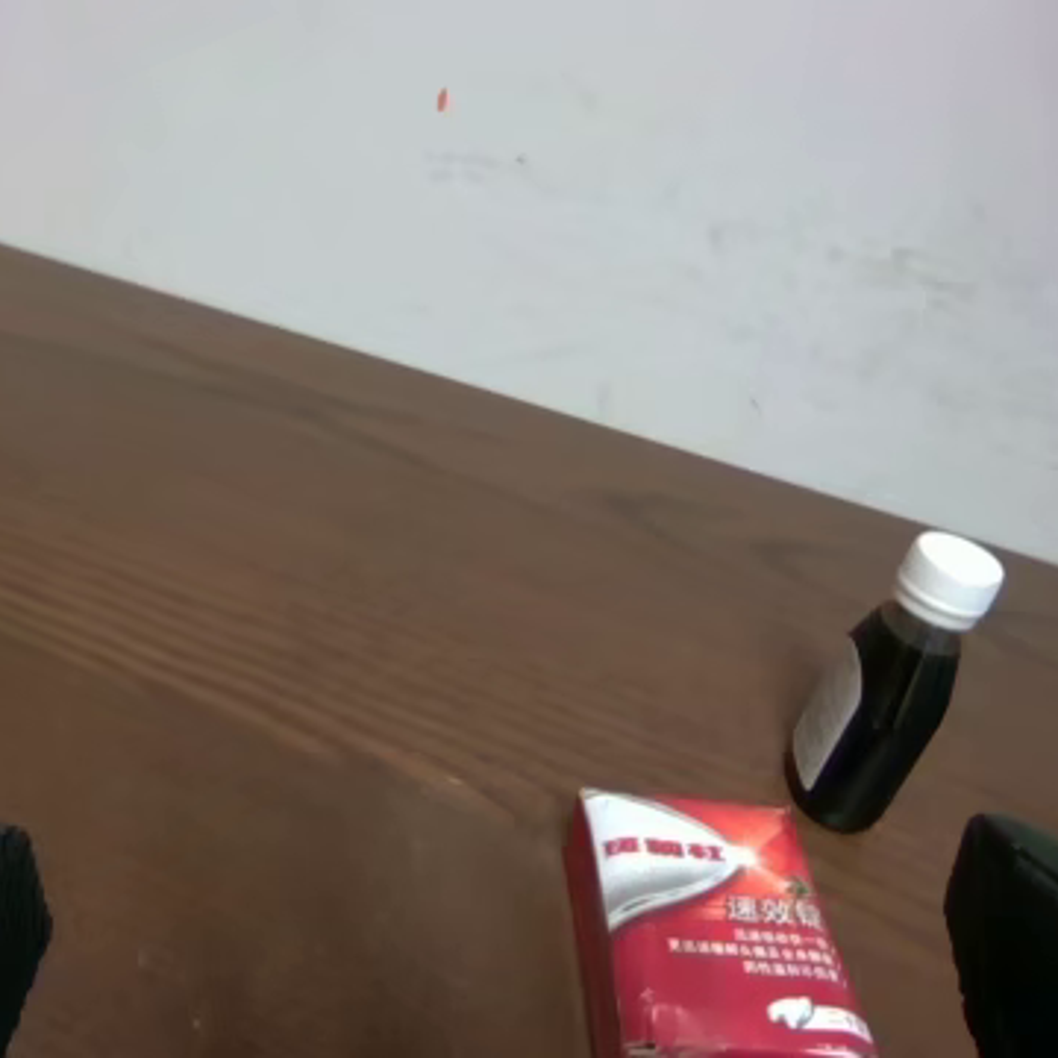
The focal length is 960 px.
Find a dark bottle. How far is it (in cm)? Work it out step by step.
Location: (883, 695)
Edges: (808, 816), (977, 545)
Apparent size = √((977 - 808)² + (816 - 545)²) = 319 px
True size ≈ 11.7 cm
Depth = focal length · true size / apparent size = 960 · 11.7 / 319 = 35.2 cm
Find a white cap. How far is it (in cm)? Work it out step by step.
Location: (947, 574)
Edges: (928, 622), (967, 543)
Apparent size = √((967 - 928)² + (622 - 543)²) = 88 px
True size ≈ 2.9 cm
Depth = focal length · true size / apparent size = 960 · 2.9 / 88 = 31.6 cm
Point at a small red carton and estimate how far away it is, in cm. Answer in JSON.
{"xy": [706, 941], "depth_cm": 25.4}
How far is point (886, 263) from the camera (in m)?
0.524
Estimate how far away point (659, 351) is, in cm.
58.2
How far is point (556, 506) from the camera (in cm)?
51.7
